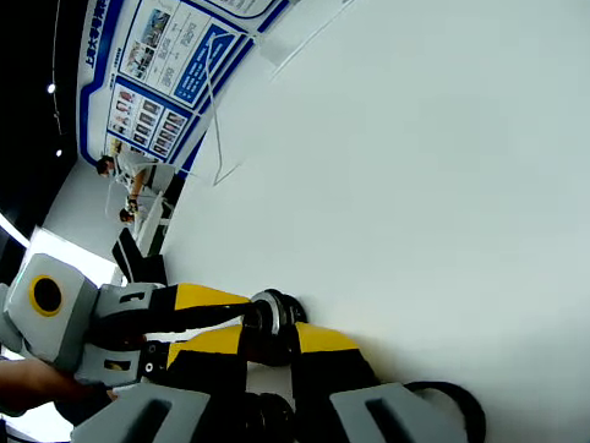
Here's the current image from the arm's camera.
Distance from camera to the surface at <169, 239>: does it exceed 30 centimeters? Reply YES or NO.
YES
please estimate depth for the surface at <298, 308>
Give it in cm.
13.0 centimeters
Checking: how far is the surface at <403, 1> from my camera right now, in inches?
6.7 inches
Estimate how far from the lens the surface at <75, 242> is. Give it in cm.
320.1 centimeters
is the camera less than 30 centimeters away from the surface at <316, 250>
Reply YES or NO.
YES
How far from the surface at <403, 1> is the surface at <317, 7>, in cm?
35.4 centimeters
